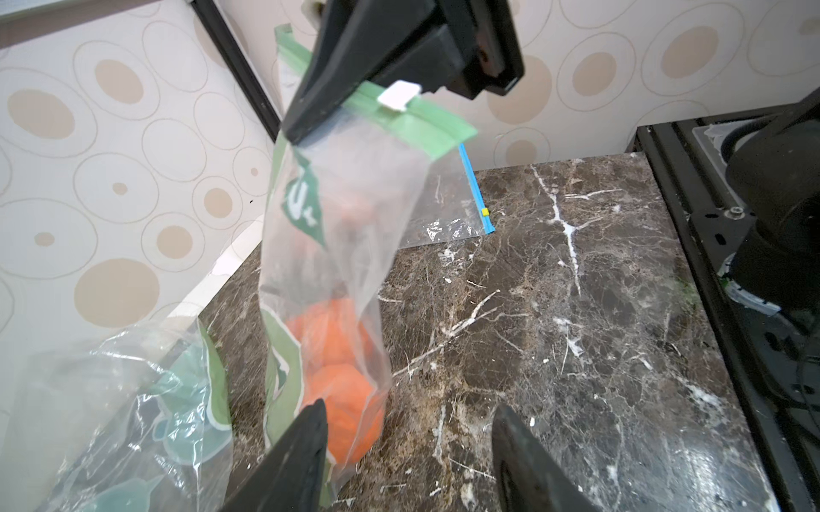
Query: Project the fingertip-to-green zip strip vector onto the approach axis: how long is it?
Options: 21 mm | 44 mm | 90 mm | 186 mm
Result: 21 mm
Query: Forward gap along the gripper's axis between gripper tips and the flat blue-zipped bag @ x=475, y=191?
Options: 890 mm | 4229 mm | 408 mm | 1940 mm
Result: 408 mm
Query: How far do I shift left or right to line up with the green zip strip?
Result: 5 mm right.
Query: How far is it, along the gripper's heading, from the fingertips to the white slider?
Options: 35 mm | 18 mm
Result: 35 mm
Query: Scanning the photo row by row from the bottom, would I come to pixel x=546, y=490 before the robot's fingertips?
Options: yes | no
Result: yes
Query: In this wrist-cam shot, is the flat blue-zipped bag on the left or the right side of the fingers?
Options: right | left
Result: right
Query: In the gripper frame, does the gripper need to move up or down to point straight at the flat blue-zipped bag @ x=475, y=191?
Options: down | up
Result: down
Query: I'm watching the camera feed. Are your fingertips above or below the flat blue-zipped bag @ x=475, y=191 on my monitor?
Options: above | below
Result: below
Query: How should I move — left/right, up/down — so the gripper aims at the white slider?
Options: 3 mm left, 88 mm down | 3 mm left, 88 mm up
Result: 3 mm left, 88 mm up
